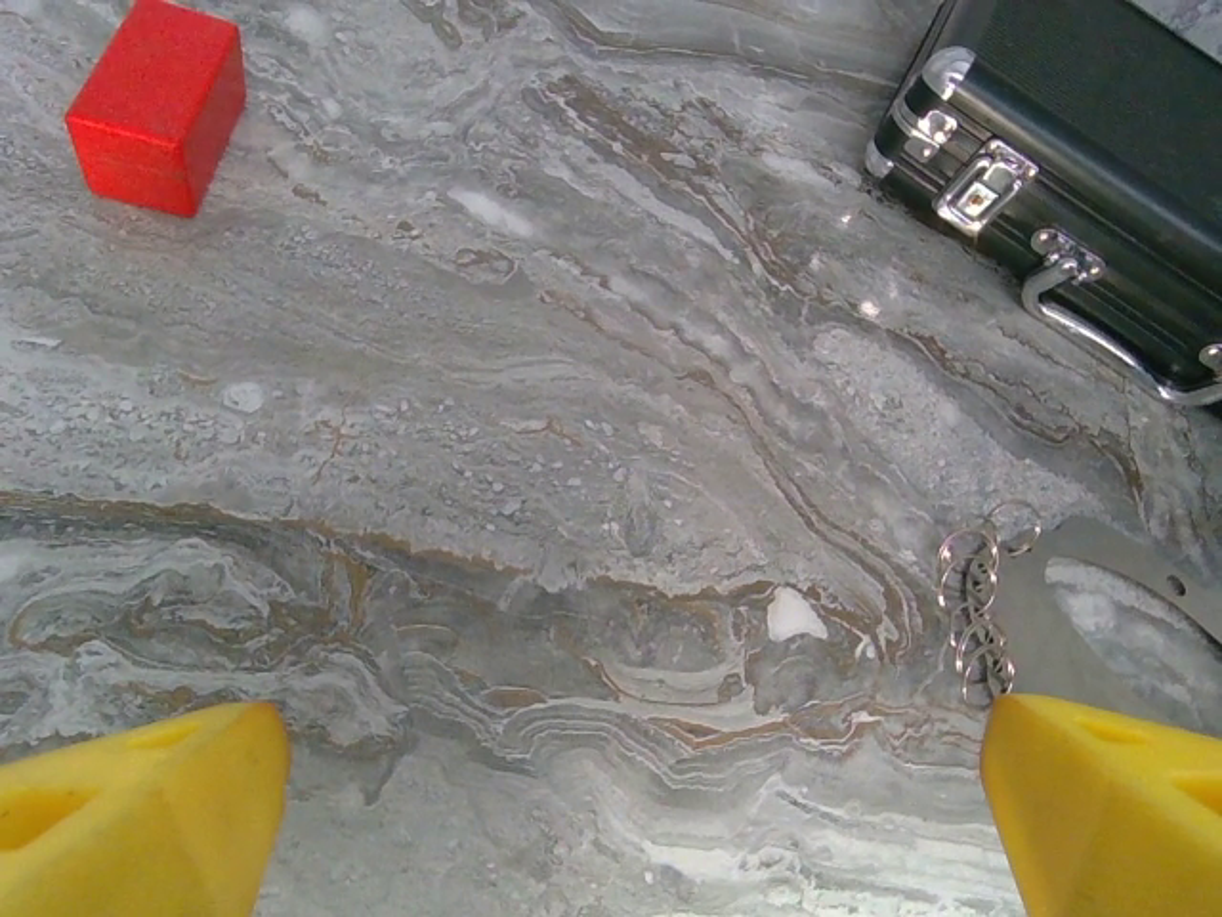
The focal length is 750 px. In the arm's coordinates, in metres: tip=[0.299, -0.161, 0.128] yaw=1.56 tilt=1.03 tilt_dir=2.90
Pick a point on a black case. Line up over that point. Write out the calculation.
Black case: at (1051, 128)
Where the gripper would land: (472, 821)
Offset right in the picture ≈ 0.202 m
Offset up in the picture ≈ 0.261 m
Picture right, in the arm's axes = (cos(yaw), sin(yaw)) = (cos(1.56), sin(1.56)) = (0.011, 1.000)
Picture up, in the arm's axes = (-sin(yaw), cos(yaw)) = (-1.000, 0.011)
Move = offset right · picture right + offset up · picture up = 0.202 · (0.011, 1.000) + 0.261 · (-1.000, 0.011) = (-0.259, 0.205) m
New position = tip + move = (0.299, -0.161) + (-0.259, 0.205) = (0.040, 0.044) m
Distance to move = √((-0.259)² + 0.205²) = 0.330 m
Already lined up (within 0.02 m)? 0.330 ≥ 0.02, so no
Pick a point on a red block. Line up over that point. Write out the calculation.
Red block: at (155, 113)
Where the gripper would land: (472, 821)
Offset right in the picture ≈ -0.115 m
Offset up in the picture ≈ 0.177 m
Picture right, in the arm's axes = (cos(yaw), sin(yaw)) = (cos(1.56), sin(1.56)) = (0.011, 1.000)
Picture up, in the arm's axes = (-sin(yaw), cos(yaw)) = (-1.000, 0.011)
Move = offset right · picture right + offset up · picture up = -0.115 · (0.011, 1.000) + 0.177 · (-1.000, 0.011) = (-0.178, -0.113) m
New position = tip + move = (0.299, -0.161) + (-0.178, -0.113) = (0.121, -0.274) m
Distance to move = √((-0.178)² + (-0.113)²) = 0.211 m
Already lined up (within 0.02 m)? 0.211 ≥ 0.02, so no
